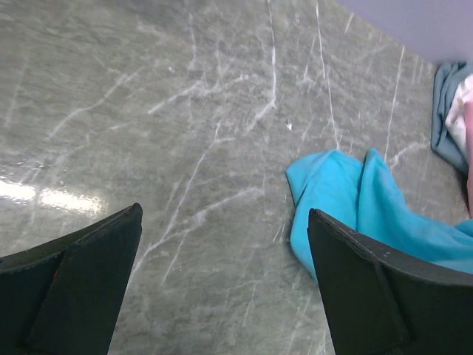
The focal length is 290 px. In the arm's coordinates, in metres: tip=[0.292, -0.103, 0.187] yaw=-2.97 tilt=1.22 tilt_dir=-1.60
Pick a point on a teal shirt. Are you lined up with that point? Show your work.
Teal shirt: pixel (347, 200)
Spot straight below the gripper: (150, 238)
Error right in the picture ~ 0.277 m
Error up in the picture ~ 0.069 m
Picture right, in the arm's axes = (cos(yaw), sin(yaw)) = (cos(-2.97), sin(-2.97)) = (-0.985, -0.171)
Picture up, in the arm's axes = (-sin(yaw), cos(yaw)) = (0.171, -0.985)
Move = error right * picture right + error up * picture up = 0.277 * (-0.985, -0.171) + 0.069 * (0.171, -0.985) = (-0.261, -0.115) m
Goal = tip + move = (0.292, -0.103) + (-0.261, -0.115) = (0.031, -0.218) m
Distance to move = sqrt((-0.261)**2 + (-0.115)**2) = 0.285 m
Lined up (within 0.02 m)? 0.285 >= 0.02, so no
